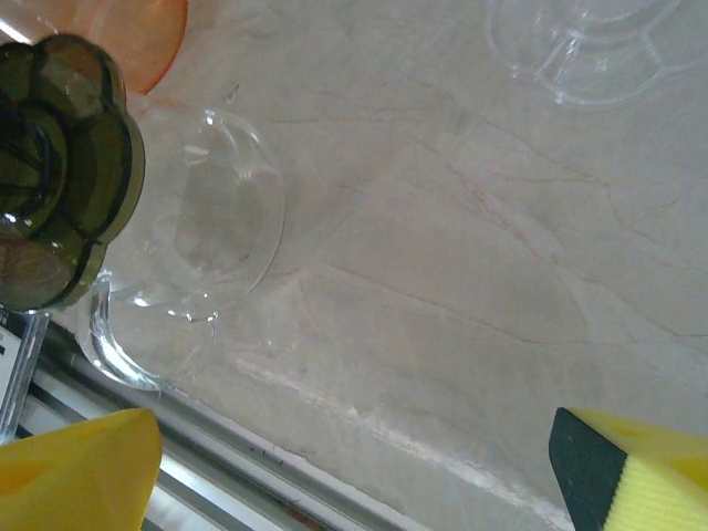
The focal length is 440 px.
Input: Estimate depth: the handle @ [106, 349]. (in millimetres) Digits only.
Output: 260
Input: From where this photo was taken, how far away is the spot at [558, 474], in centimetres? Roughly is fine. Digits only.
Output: 9
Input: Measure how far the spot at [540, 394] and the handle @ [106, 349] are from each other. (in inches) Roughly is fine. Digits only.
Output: 9
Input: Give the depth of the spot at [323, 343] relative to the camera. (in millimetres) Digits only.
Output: 210
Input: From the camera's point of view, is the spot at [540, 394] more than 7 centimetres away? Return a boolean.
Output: True
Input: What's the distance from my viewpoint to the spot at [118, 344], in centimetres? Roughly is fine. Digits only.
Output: 26
